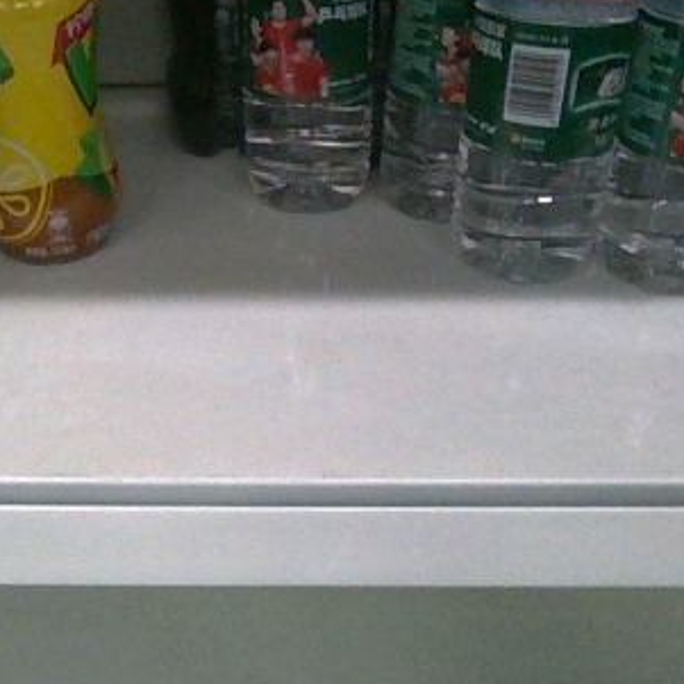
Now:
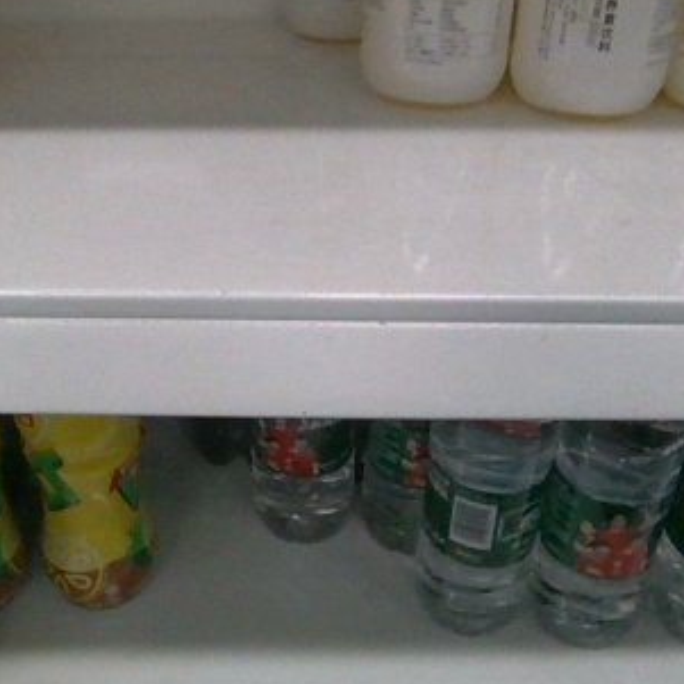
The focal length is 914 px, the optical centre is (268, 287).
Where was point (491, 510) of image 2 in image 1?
[562, 57]
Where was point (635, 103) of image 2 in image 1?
out of view
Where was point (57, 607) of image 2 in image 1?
out of view
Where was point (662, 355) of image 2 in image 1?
out of view
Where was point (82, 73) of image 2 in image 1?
out of view
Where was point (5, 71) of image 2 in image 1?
out of view
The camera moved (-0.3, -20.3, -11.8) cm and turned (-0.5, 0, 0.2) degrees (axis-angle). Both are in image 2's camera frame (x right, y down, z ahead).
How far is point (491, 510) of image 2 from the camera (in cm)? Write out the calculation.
Same point in image 1: (562, 57)
Lens distortion: small
With the camera's turn undone = (562, 57) rotated by (0.5, 0, -0.2) degrees = (562, 47)
Shift in y = 47 - 510 = -463 px
Pixels from centre = 47 - 287 = -240 px
Depth = (focal length * move down - pixels from centre * move ahead) / shift = (914 * (-20.3) - (-240) * (-11.8)) / (-463) = (-18554.2 - 2832) / (-463) = -21386.2 / (-463) = 46.2 cm
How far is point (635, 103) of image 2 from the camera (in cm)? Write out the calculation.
Same point in image 1: out of view, so can't triangulate
Depth by eye ≈ 38.4 cm
